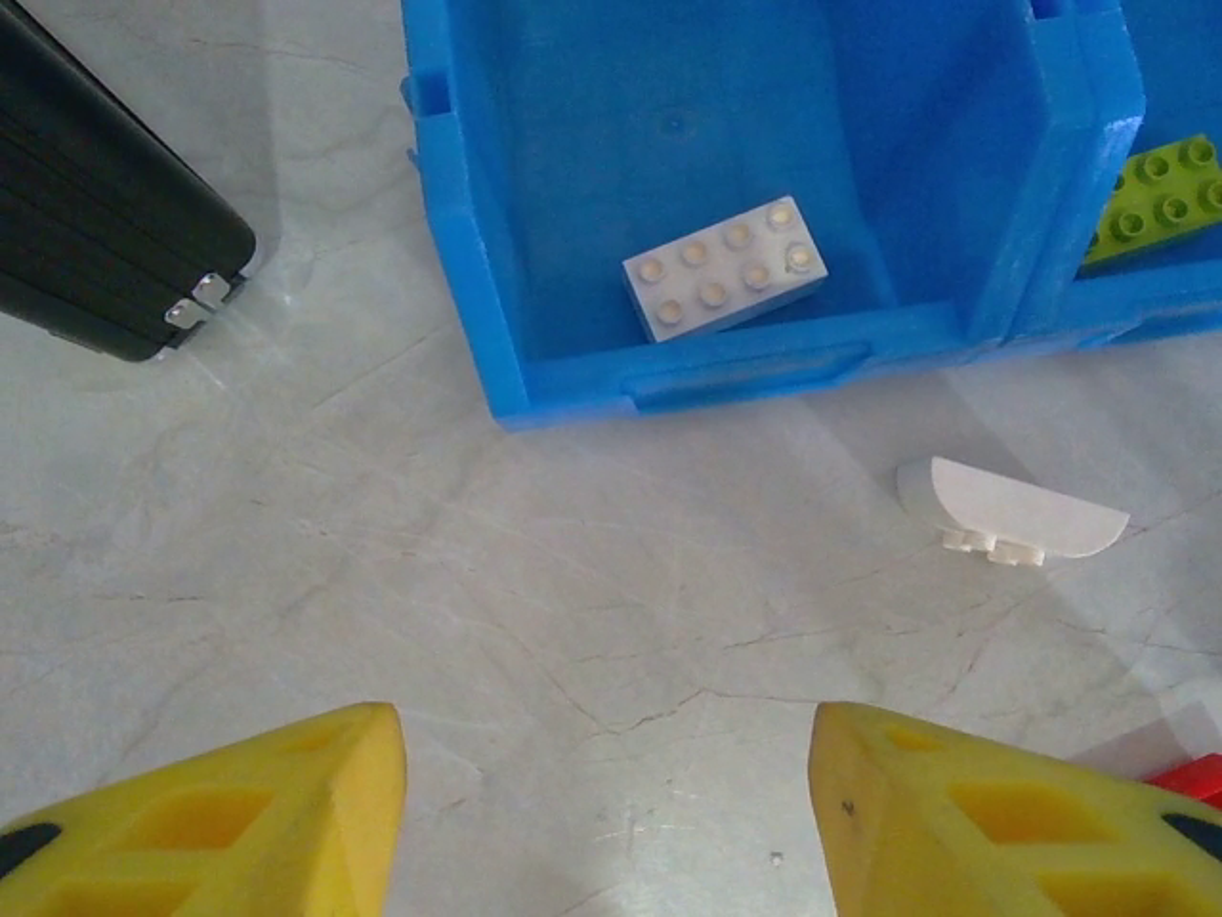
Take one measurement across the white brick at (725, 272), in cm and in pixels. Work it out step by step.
Real span ≈ 6.4 cm
Edge pixels: (640, 307), (812, 238)
Apparent span = √((812 − 640)² + (307 − 238)²) = 185 px
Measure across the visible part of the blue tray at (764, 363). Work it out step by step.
Real span ≈ 16.3 cm
Edge pixels: (428, 213), (1100, 213)
Apparent span = 1100 − 428 = 672 px
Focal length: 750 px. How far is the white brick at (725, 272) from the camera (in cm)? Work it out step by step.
Distance from the camera = focal length × real span ÷ apparent span = 750 × 6.4 ÷ 185 = 25.9 cm
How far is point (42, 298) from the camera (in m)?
0.208
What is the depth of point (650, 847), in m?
0.255
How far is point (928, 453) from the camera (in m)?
0.269
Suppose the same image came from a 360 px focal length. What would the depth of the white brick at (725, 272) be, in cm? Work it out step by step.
Distance from the camera = focal length × real span ÷ apparent span = 360 × 6.4 ÷ 185 = 12.5 cm
